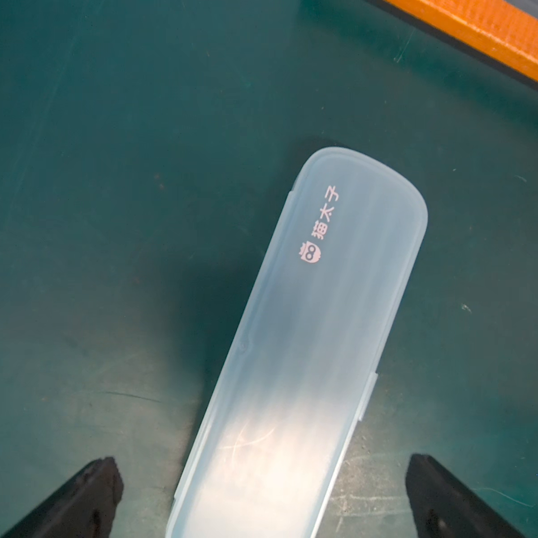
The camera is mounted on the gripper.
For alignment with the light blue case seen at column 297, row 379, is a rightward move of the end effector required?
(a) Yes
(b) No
a
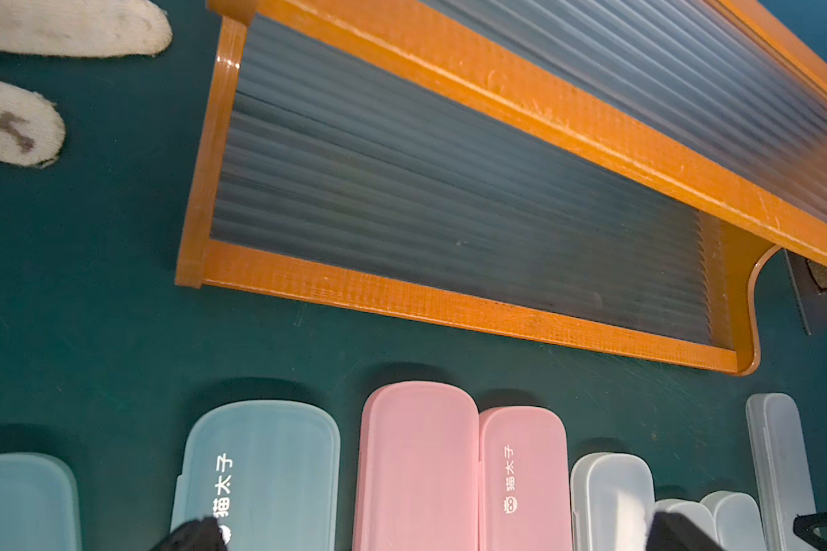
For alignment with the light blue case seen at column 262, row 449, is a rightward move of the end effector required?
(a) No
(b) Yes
a
